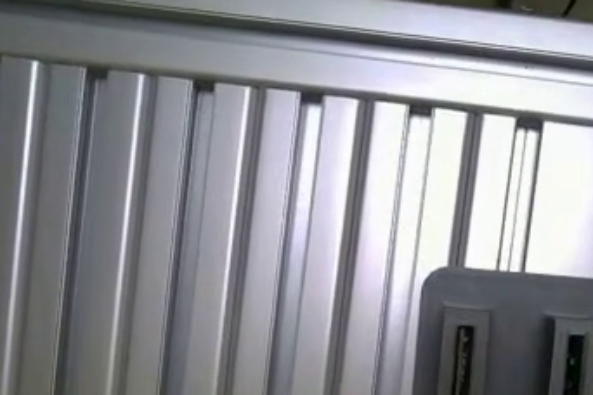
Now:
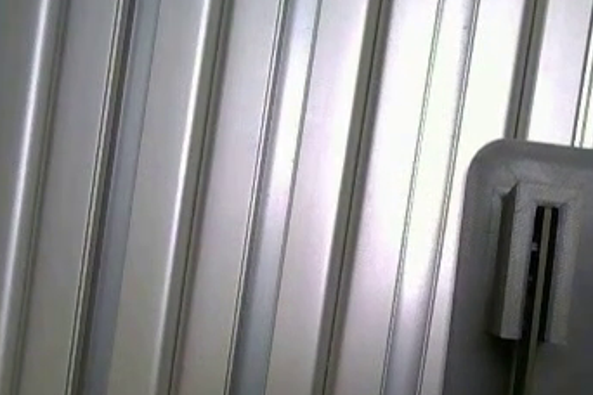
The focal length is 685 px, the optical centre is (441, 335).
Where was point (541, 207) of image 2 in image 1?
[461, 326]
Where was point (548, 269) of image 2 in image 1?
[468, 368]
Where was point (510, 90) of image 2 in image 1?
[451, 228]
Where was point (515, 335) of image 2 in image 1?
out of view
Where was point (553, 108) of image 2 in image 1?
[482, 239]
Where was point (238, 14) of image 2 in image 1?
[257, 181]
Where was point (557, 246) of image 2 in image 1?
[473, 353]
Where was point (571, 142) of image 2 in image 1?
[495, 264]
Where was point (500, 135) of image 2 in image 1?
[444, 260]
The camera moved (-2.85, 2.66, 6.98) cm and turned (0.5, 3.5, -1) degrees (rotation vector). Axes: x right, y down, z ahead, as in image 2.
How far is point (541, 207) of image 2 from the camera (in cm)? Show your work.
In image 1: (461, 326)
Lens distortion: small
Without the rotation = (461, 326) rotated by (-0.5, -3.5, 1) degrees = (419, 332)
Shift in y = 332 − 207 = 125 px
Pixels from centre = 332 − 335 = -3 px
Depth = (focal length × move down − pixels from centre × move ahead) ÷ shift = (685 × 2.66 − (-3) × 6.98) ÷ 125 = (1822.1 − (-20.94)) ÷ 125 = 1843.04 ÷ 125 = 14.7 cm
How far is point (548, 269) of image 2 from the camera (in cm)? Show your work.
In image 1: (468, 368)
Lens distortion: small
Without the rotation = (468, 368) rotated by (-0.5, -3.5, 1) degrees = (426, 374)
Shift in x = 426 − 548 = -122 px
Pixels from centre = 426 − 441 = -15 px
Depth = (focal length × move right − pixels from centre × move ahead) ÷ shift = (685 × (-2.85) − (-15) × 6.98) ÷ (-122) = (-1952.25 − (-104.7)) ÷ (-122) = -1847.55 ÷ (-122) = 15.1 cm
